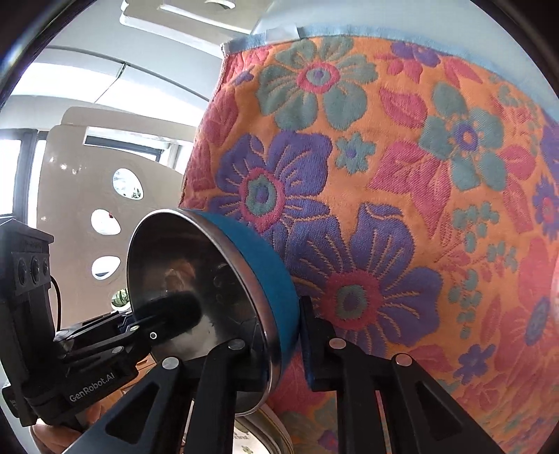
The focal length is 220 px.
Input: What's the distance to the surface at column 230, row 295 from the camera position? Use a full sentence.
Output: From the lens, the surface at column 230, row 295 is about 147 millimetres away.
Input: Please determine how far apart the surface at column 236, row 108 and the surface at column 378, row 342 are. Use a full sentence.
Output: distance from the surface at column 236, row 108 to the surface at column 378, row 342 is roughly 203 millimetres
Input: Tell me which of the surface at column 436, row 292 and the surface at column 236, row 108 sits nearer to the lens. Use a full sentence.
Output: Looking at the surface at column 436, row 292 and the surface at column 236, row 108, what sits nearer the lens is the surface at column 436, row 292.
